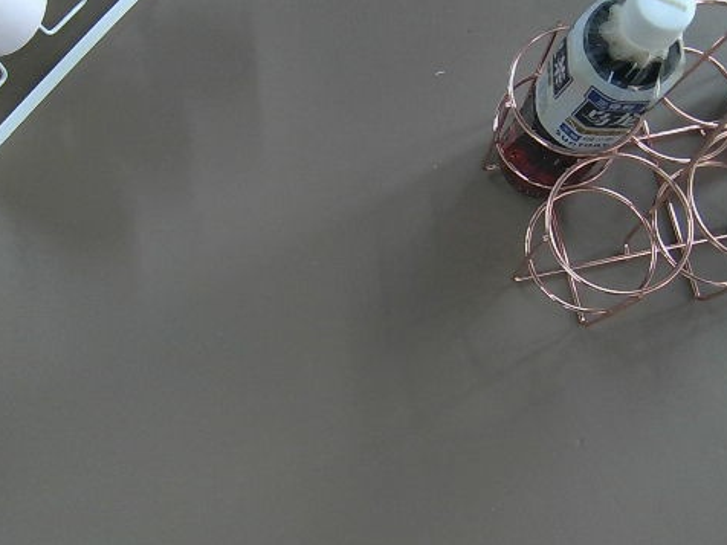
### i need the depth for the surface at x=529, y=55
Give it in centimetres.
Around 56.5 cm

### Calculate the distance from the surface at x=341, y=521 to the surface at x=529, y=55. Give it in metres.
Around 0.381 m

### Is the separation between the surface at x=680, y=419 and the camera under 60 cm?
Yes

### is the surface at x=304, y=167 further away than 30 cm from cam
Yes

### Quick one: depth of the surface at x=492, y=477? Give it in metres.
Around 0.488 m

